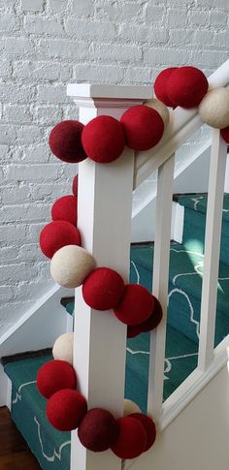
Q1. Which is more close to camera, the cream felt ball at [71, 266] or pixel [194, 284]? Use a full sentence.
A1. In the comparison between the cream felt ball at [71, 266] and pixel [194, 284], the closer to the camera is the cream felt ball at [71, 266].

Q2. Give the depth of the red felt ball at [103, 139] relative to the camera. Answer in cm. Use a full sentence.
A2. The range from the camera to the red felt ball at [103, 139] is 189.2 cm.

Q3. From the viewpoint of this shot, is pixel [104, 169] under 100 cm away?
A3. no

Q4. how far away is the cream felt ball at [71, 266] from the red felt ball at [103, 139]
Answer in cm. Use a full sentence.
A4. The distance from the red felt ball at [103, 139] to the cream felt ball at [71, 266] is 26.3 cm.

